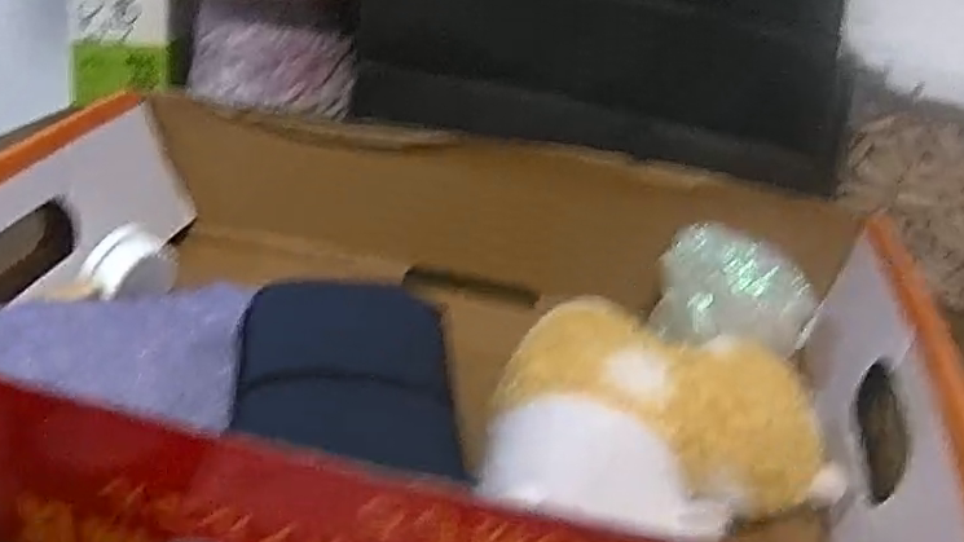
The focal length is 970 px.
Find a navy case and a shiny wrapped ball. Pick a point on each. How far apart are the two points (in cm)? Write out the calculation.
Navy case: pixel (346, 368), depth ≈ 29.6 cm
Shiny wrapped ball: pixel (734, 277), depth ≈ 32.4 cm
Difference in the image plane ≈ 14.2 cm
Depth difference = 32.4 - 29.6 = 2.8 cm
Total distance = √(difference in the image plane² + depth difference²) = √(14.2² + 2.8²) = 14.5 cm
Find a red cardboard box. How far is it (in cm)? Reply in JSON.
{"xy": [346, 510], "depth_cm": 19.9}
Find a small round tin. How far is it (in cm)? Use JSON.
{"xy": [126, 258], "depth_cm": 35.2}
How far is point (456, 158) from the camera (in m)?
0.398
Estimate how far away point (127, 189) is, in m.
0.407
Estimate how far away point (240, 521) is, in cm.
21.2
